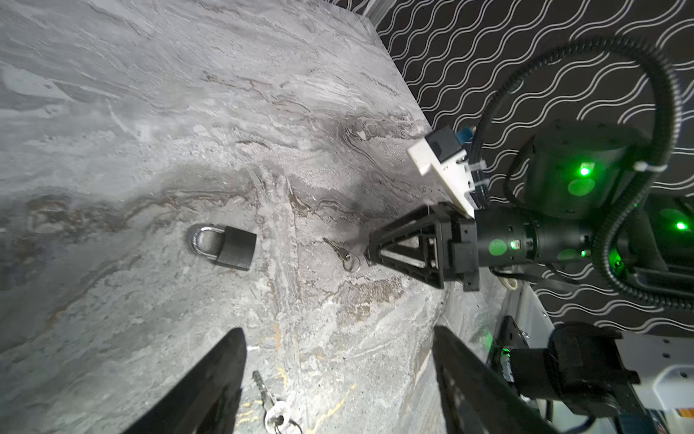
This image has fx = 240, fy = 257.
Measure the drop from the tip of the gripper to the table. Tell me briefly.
The fingertips are 5.5 in off the table.

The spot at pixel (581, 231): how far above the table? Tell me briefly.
The spot at pixel (581, 231) is 7.6 in above the table.

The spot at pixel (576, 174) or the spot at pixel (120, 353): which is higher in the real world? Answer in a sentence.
Of the spot at pixel (576, 174) and the spot at pixel (120, 353), the spot at pixel (576, 174) is higher.

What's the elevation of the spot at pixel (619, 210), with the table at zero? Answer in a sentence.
Relative to the table, the height of the spot at pixel (619, 210) is 8.7 in.

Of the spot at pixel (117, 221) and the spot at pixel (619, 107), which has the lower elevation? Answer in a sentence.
Of the spot at pixel (117, 221) and the spot at pixel (619, 107), the spot at pixel (117, 221) is lower.

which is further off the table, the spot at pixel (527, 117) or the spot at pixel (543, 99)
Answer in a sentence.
Of the spot at pixel (527, 117) and the spot at pixel (543, 99), the spot at pixel (543, 99) is higher.

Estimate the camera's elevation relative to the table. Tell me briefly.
The camera is 9.0 in above the table.

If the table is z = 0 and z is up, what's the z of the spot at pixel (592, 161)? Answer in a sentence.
Relative to the table, the height of the spot at pixel (592, 161) is 8.8 in.

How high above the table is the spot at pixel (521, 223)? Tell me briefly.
The spot at pixel (521, 223) is 6.3 in above the table.

